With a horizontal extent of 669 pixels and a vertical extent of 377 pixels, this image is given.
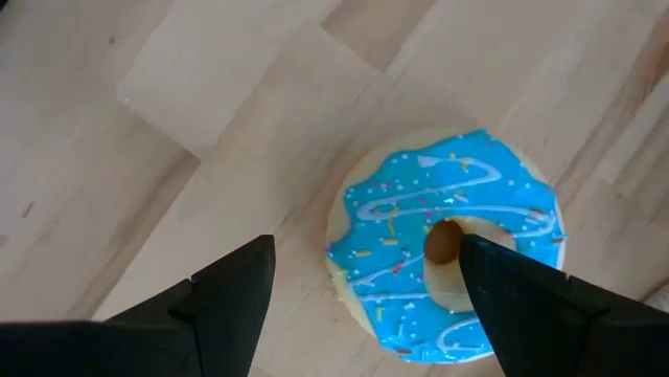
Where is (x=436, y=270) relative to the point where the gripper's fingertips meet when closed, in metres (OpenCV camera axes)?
(0.021, 0.008, 0.002)

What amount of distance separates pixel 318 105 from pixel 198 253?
0.074 metres

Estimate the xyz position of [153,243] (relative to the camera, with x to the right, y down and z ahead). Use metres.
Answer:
(-0.073, 0.021, 0.132)

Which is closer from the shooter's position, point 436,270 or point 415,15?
point 436,270

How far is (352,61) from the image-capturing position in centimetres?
13.3

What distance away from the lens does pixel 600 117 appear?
13.9 cm

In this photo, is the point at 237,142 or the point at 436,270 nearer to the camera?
the point at 436,270

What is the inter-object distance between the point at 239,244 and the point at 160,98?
0.064 metres

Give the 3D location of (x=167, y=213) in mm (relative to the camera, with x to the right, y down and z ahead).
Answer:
(-67, 9, 131)

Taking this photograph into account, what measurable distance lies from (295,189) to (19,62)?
0.114 metres

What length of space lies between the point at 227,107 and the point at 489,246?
4.11 inches

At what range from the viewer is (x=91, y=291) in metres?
0.131

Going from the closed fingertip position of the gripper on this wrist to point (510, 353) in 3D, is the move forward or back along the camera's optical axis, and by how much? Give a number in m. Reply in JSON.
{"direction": "back", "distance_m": 0.028}

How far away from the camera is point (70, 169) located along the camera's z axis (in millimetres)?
129

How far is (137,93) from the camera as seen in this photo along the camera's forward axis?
13.0 centimetres

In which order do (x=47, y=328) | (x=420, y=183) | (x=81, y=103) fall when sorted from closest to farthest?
(x=47, y=328) → (x=420, y=183) → (x=81, y=103)

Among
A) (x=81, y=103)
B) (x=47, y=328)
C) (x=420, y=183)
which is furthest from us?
(x=81, y=103)

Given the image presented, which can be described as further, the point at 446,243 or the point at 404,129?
the point at 404,129

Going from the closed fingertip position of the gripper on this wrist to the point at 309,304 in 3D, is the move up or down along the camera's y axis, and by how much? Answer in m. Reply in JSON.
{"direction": "down", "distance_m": 0.027}

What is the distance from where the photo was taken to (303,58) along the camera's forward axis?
132mm

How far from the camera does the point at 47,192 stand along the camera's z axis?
0.129 m

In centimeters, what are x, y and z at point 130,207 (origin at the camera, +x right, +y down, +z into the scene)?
(-8.1, 0.7, 13.1)

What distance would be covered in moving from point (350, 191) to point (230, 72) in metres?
0.068

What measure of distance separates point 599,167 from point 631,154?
1.5cm

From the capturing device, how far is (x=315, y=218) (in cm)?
13.4

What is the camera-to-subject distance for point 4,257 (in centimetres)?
12.9

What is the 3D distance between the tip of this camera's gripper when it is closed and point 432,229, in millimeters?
20
